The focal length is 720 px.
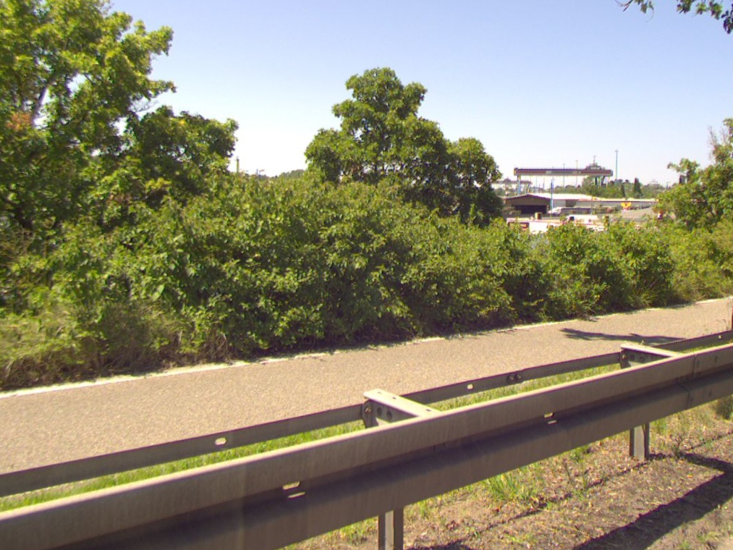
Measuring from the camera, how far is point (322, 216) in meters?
7.68

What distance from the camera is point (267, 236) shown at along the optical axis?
331 inches

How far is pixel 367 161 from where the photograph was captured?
1522 cm

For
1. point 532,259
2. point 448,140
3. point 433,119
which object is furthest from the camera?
point 433,119

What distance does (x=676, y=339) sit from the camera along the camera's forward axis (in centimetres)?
844

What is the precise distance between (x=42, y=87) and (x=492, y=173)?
36.8 ft

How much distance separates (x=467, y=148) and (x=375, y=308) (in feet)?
33.3

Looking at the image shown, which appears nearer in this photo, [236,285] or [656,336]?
[236,285]

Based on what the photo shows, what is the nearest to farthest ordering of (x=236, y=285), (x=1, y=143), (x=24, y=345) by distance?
(x=24, y=345) < (x=236, y=285) < (x=1, y=143)

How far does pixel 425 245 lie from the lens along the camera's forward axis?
8.50 metres

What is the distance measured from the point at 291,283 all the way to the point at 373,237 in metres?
1.52

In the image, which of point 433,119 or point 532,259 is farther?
point 433,119

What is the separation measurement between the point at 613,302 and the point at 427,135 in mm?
5876

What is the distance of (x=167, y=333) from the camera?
20.5 ft

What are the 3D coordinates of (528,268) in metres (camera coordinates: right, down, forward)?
(2.15, -0.09, 9.49)

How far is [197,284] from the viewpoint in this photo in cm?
656

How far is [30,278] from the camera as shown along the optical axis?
6482mm

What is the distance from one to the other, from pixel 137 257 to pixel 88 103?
2.34m

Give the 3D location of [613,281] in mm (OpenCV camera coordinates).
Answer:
(3878, 94, 11231)

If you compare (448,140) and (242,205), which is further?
(448,140)

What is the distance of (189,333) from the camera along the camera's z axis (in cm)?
640

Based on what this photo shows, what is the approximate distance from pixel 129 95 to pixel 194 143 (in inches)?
48.1

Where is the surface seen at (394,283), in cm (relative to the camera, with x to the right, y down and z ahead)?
(32, 8, 810)
